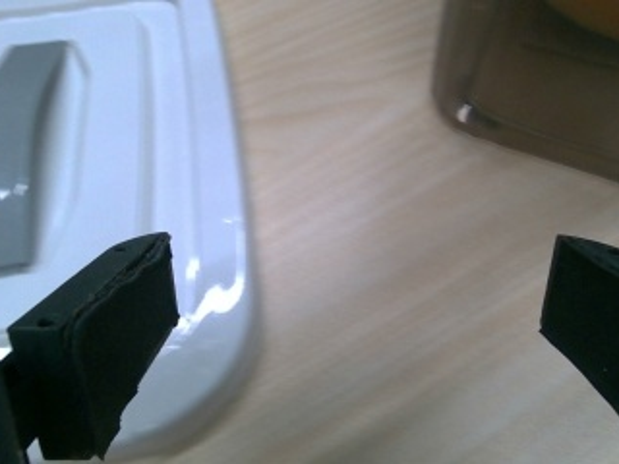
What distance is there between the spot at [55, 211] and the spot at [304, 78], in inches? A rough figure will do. 5 inches
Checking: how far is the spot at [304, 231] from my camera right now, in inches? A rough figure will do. 6 inches
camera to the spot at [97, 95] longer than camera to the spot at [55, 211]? yes
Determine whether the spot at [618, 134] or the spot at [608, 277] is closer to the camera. the spot at [608, 277]
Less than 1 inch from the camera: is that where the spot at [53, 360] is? no
